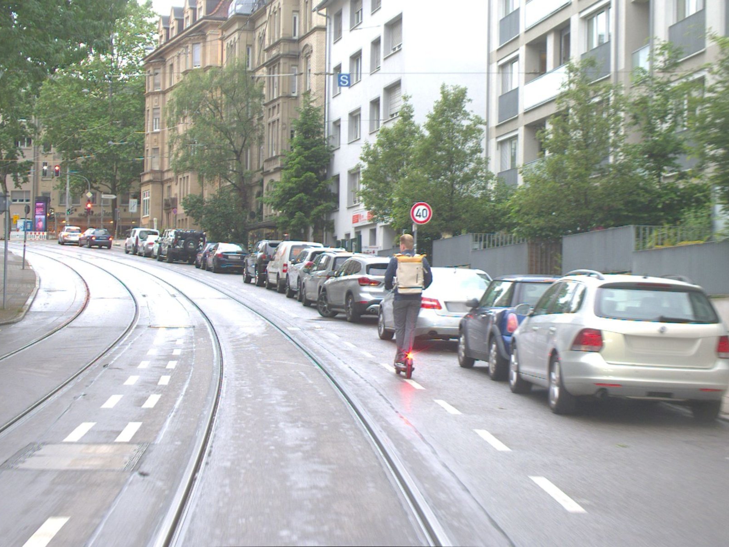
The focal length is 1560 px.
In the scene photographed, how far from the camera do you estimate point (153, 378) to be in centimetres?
1985

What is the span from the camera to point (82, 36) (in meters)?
39.2

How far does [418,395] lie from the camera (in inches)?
700

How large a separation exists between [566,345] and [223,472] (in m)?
6.29

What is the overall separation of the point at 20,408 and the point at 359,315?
73.3 ft

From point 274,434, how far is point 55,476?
3.15 meters

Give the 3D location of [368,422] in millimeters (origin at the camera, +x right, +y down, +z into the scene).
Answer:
(38, 1374, 14523)

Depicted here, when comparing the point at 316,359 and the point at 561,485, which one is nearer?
the point at 561,485

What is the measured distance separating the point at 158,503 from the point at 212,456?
7.95ft

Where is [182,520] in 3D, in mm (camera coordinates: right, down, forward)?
(-1046, 1406, 8926)

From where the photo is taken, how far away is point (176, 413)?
15.2 metres

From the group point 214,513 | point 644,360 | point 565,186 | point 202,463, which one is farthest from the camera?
point 565,186

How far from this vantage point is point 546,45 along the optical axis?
54049 millimetres

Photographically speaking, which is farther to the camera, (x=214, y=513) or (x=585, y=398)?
(x=585, y=398)

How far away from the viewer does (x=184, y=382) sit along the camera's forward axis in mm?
19139

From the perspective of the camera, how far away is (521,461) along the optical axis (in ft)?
39.4

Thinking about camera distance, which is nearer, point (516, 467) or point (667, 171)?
point (516, 467)

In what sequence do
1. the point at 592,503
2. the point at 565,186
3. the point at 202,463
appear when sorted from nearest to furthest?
1. the point at 592,503
2. the point at 202,463
3. the point at 565,186

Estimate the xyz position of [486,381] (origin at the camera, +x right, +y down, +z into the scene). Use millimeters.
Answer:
(1617, 1419, 20657)

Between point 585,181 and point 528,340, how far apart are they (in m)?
15.0

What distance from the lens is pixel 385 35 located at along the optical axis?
7411 cm

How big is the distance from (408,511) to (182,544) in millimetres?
1836

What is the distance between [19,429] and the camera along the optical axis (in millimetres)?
13604
